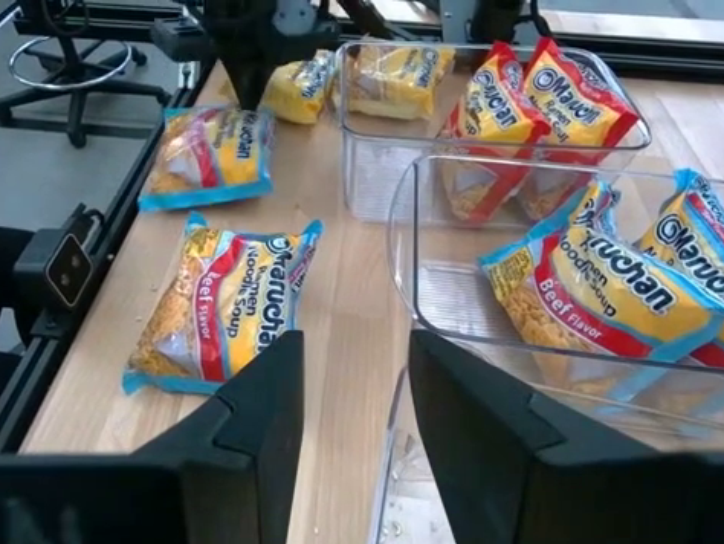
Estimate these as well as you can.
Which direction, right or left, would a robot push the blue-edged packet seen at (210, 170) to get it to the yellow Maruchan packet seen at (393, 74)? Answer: right
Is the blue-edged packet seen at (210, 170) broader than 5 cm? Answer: yes
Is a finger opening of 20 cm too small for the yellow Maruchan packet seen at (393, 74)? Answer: no
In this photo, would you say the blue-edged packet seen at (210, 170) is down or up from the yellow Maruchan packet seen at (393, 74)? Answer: down
